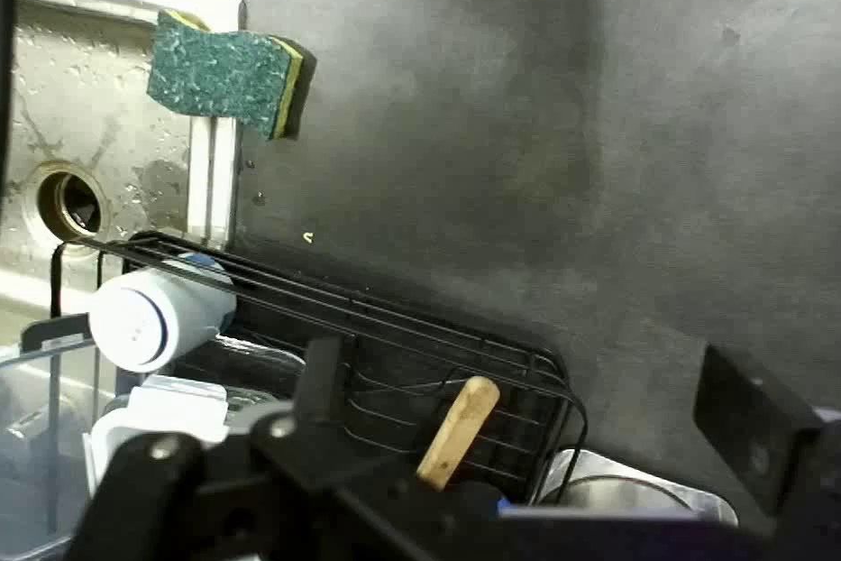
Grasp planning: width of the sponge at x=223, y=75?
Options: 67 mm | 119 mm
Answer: 67 mm
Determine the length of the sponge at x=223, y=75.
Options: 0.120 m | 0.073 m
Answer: 0.120 m
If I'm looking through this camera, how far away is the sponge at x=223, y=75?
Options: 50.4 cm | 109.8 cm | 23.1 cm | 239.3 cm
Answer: 50.4 cm
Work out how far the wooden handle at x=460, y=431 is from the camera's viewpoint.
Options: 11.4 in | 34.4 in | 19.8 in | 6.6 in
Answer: 19.8 in
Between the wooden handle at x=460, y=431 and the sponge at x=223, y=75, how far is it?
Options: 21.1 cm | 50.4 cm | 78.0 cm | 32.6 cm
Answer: 32.6 cm
